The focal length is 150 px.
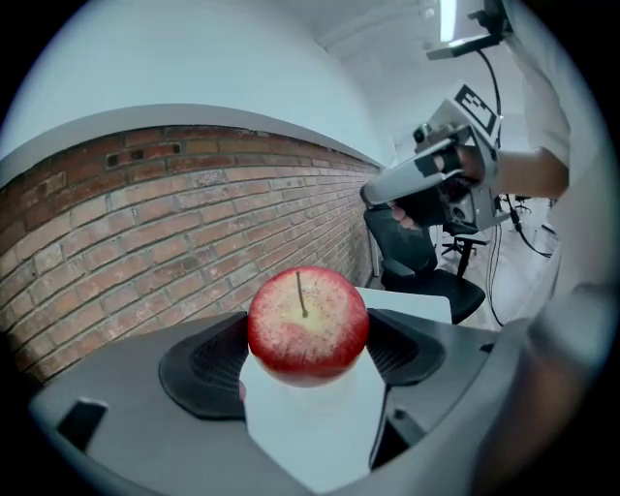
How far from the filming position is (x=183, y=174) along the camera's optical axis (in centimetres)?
32.1

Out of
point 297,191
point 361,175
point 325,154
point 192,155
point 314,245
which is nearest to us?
point 192,155

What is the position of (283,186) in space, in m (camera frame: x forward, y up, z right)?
(0.623, 0.262, -0.111)

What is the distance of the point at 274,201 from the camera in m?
0.59

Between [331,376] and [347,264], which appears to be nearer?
[331,376]

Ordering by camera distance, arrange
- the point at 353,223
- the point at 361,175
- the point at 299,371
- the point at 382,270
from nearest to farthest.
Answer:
the point at 299,371 < the point at 353,223 < the point at 361,175 < the point at 382,270

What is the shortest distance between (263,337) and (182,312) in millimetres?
442

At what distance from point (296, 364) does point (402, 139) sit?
680.9 cm

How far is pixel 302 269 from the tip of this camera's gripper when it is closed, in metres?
0.05

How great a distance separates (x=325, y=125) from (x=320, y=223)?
0.56 meters

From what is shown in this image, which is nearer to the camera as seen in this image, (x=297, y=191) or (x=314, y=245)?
(x=297, y=191)

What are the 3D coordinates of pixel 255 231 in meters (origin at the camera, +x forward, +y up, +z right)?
(0.517, 0.051, -0.194)

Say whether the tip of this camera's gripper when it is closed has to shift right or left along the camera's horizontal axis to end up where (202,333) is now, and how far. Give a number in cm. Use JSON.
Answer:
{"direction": "left", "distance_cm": 5.1}

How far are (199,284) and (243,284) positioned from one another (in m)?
0.15

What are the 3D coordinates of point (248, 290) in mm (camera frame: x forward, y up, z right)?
(486, -162, -212)

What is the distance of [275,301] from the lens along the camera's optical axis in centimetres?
7.0

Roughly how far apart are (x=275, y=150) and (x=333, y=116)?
54.7 cm

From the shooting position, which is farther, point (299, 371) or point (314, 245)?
point (314, 245)

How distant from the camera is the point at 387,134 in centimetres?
210.7

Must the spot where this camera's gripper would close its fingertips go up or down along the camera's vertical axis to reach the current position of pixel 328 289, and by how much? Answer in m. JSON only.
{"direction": "up", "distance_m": 0.031}

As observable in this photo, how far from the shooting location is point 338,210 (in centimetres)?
102.0

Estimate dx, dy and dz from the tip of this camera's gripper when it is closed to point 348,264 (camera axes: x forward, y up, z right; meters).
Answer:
(1.016, -0.106, 0.310)

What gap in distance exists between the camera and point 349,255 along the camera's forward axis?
1139 millimetres

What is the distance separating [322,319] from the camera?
0.205ft

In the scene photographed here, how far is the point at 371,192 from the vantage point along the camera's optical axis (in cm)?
11.9

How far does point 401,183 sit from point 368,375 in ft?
1.14

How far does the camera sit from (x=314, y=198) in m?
0.80
